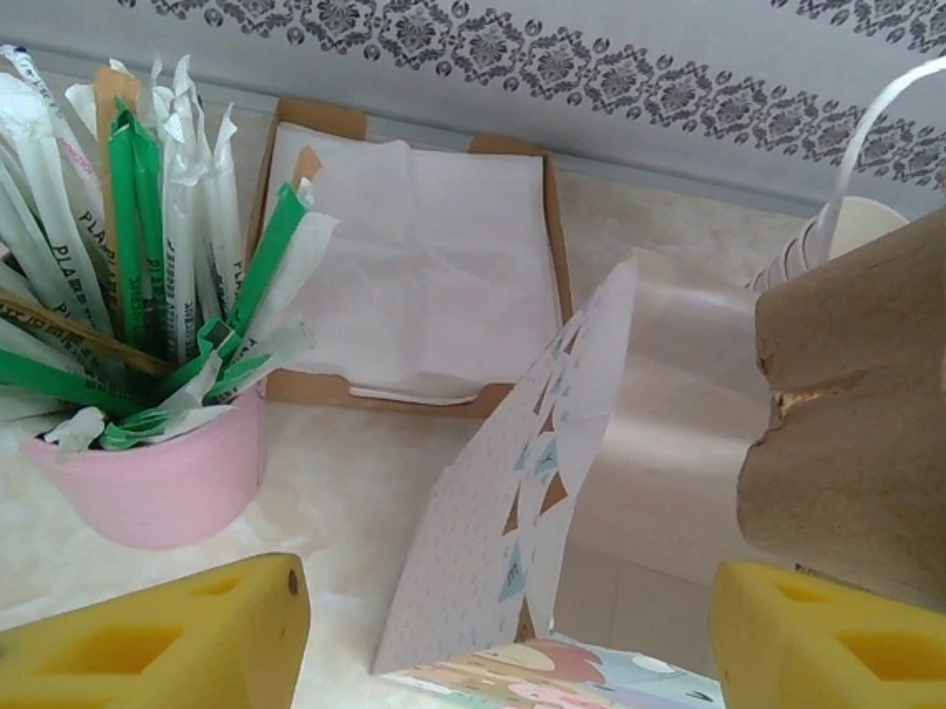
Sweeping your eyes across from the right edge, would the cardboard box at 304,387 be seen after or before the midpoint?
After.

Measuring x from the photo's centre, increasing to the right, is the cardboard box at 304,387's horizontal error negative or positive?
Negative.

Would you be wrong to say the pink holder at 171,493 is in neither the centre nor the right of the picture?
No.

